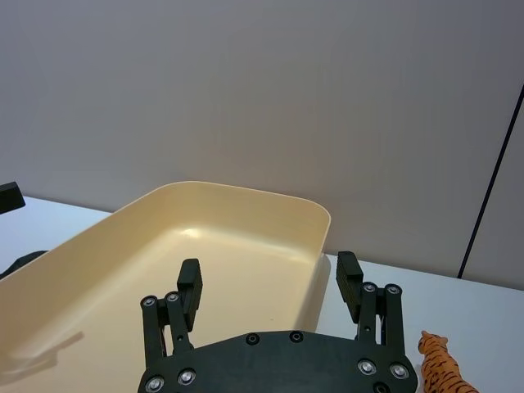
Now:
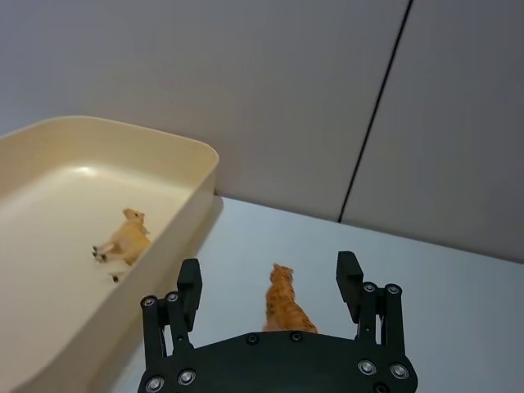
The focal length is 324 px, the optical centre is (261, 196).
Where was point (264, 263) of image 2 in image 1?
hidden
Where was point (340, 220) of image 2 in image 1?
[460, 276]
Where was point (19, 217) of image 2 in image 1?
[138, 281]
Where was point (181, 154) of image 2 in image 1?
[286, 213]
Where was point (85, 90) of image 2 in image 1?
[193, 157]
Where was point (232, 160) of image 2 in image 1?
[339, 216]
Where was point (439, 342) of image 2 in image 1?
out of view
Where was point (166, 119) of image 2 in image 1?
[271, 180]
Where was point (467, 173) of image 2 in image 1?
out of view
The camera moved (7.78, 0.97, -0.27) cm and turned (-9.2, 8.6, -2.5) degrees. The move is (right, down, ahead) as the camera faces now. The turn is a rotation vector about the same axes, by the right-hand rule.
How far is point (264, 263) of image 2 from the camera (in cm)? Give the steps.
Same point in image 1: hidden, so can't triangulate
Depth ≈ 37.8 cm
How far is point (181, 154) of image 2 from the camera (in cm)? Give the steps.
Same point in image 1: (286, 213)
Lens distortion: small
With the camera's turn undone = (286, 213) rotated by (9.2, -8.6, 2.5) degrees = (238, 161)
Disparity in x = 238 − 181 = 57 px
Pixels from centre = 238 − 261 = -23 px
Depth = (focal length × move right − pixels from centre × move ahead) ÷ disparity = (324 × 7.78 − (-23) × (-0.27)) ÷ 57 = (2520.72 − 6.21) ÷ 57 = 2514.51 ÷ 57 = 44.1 cm
